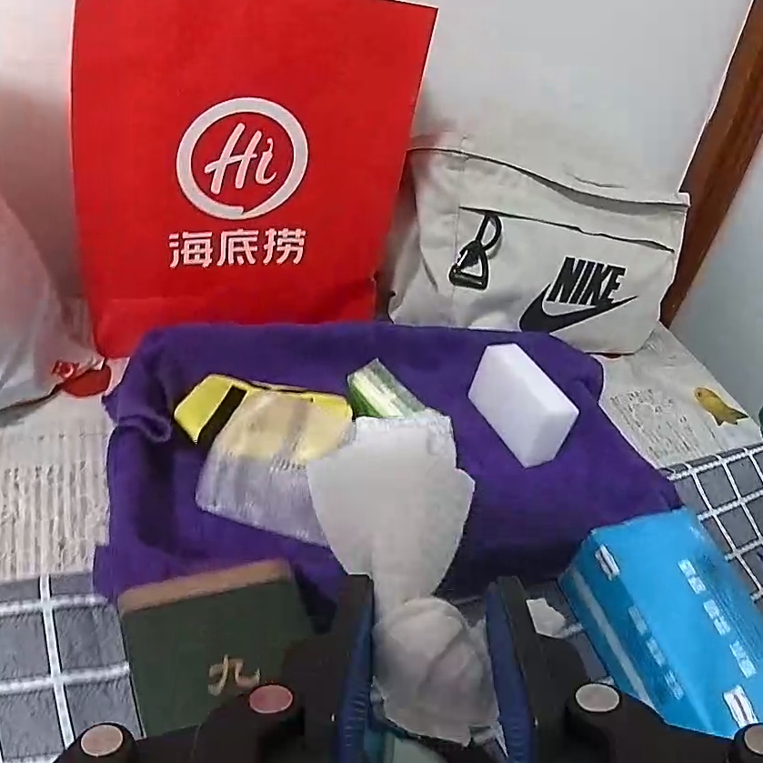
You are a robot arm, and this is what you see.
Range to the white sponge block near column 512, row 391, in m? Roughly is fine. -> 0.40 m
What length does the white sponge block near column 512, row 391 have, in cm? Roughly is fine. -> 9 cm
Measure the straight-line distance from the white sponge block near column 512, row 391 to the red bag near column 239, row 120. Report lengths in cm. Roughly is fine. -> 26 cm
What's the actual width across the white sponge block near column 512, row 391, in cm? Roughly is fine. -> 6 cm
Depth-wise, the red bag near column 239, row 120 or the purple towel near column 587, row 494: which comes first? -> the red bag
